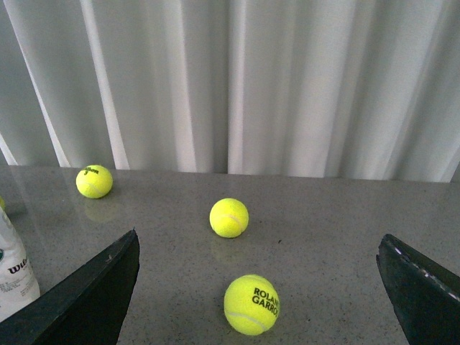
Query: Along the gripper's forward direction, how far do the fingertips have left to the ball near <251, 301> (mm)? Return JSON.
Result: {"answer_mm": 131}
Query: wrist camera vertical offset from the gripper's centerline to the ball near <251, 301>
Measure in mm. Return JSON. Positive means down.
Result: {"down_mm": 213}
